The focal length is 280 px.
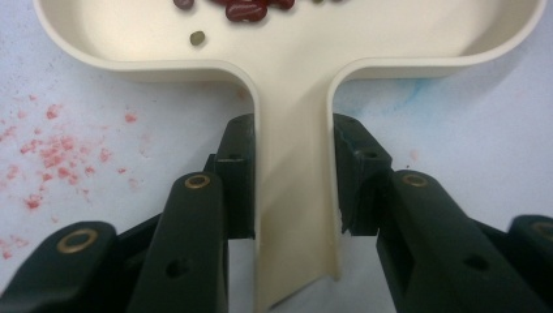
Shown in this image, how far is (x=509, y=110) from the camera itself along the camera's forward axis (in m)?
0.110

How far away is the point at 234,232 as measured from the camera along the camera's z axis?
2.71 inches

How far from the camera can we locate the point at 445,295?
4.2cm

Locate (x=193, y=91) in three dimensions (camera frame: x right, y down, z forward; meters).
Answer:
(-0.033, -0.026, 0.114)

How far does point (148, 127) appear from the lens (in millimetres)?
113

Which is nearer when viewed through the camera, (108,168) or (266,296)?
(266,296)

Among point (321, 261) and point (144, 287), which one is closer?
point (144, 287)

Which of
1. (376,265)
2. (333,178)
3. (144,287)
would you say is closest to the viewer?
(144,287)

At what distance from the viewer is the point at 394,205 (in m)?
0.061

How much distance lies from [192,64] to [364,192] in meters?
0.060

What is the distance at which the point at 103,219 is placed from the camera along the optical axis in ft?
0.363

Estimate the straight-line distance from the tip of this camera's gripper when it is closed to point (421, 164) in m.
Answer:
0.052

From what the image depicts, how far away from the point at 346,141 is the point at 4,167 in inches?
5.28

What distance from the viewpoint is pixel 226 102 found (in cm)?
11.3

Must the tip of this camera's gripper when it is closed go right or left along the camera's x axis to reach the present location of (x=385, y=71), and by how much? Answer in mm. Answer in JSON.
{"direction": "right", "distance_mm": 29}

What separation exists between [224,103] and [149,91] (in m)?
0.031

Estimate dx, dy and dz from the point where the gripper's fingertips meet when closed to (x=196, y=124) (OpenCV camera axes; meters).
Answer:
(-0.037, -0.008, 0.005)

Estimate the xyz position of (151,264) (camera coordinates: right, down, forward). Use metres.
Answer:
(-0.018, 0.015, 0.040)

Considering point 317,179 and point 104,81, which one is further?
point 104,81

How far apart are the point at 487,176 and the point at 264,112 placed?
3.49 inches

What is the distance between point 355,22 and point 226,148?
0.232 feet

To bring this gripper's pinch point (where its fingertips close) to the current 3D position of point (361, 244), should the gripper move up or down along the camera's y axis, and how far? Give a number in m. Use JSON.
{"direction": "down", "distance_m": 0.037}

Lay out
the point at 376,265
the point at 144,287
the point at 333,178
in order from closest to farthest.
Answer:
1. the point at 144,287
2. the point at 333,178
3. the point at 376,265

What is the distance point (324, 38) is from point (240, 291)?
0.098m

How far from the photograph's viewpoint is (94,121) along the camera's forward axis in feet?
0.373

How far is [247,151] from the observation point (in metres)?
0.065

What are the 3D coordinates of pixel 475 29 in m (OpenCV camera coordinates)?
(0.072, -0.046, 0.101)
